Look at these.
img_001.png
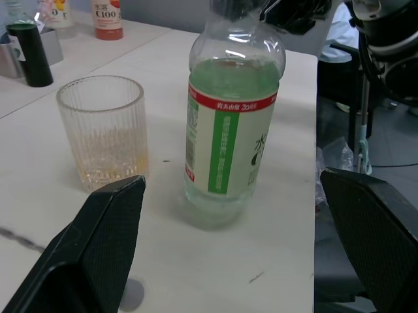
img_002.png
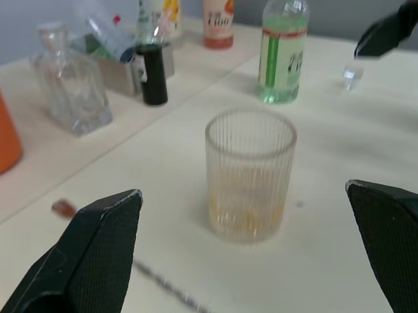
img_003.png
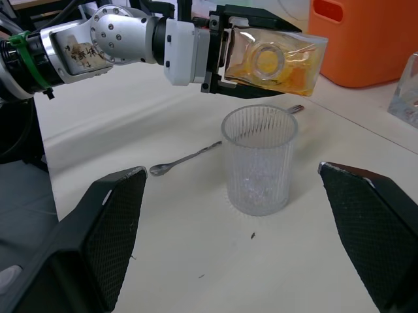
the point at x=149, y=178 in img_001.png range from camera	268 mm.
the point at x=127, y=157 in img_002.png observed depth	360 mm.
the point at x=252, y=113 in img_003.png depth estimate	254 mm.
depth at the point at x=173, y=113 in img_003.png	427 mm.
